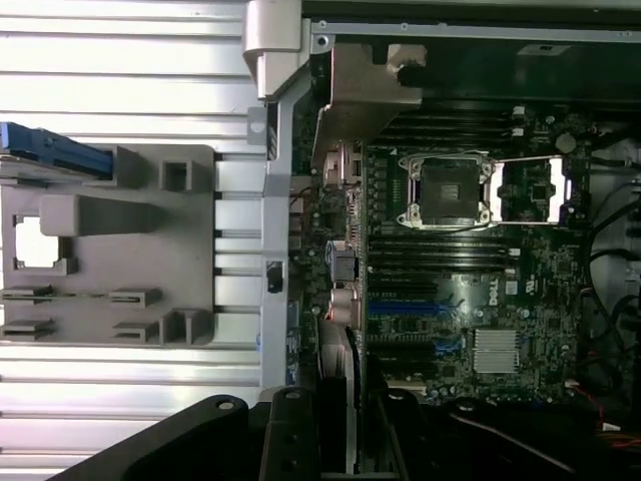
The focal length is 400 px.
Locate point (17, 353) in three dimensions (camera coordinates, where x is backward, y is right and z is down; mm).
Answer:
(-421, -326, 117)

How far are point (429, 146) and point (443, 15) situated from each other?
16.0cm

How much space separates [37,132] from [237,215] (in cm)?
18.8

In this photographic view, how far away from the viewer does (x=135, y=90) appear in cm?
40.6

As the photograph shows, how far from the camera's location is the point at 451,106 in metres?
0.385

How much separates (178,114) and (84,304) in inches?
8.65

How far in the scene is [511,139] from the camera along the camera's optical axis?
385 mm

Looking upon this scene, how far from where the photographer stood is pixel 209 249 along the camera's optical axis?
0.409 meters

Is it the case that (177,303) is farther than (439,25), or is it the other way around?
(177,303)

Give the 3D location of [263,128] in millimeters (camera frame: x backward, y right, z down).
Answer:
(-256, -36, -76)

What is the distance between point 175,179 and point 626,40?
362 mm

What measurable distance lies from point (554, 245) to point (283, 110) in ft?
1.009

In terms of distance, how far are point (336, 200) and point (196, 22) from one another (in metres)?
0.233

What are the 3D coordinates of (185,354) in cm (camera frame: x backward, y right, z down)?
(-42.1, -14.4, 11.7)

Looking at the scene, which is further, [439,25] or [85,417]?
[85,417]

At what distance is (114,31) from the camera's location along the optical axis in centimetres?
40.2

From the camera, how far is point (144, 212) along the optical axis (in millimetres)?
391

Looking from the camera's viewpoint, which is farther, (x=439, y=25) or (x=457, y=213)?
(x=457, y=213)

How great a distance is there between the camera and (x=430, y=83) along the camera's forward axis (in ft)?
1.148

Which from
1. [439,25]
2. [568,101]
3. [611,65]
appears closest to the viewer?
[439,25]

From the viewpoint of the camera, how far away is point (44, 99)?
40.6 cm

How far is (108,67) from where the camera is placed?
404 mm

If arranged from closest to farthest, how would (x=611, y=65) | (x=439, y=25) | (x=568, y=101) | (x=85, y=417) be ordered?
(x=439, y=25), (x=611, y=65), (x=568, y=101), (x=85, y=417)
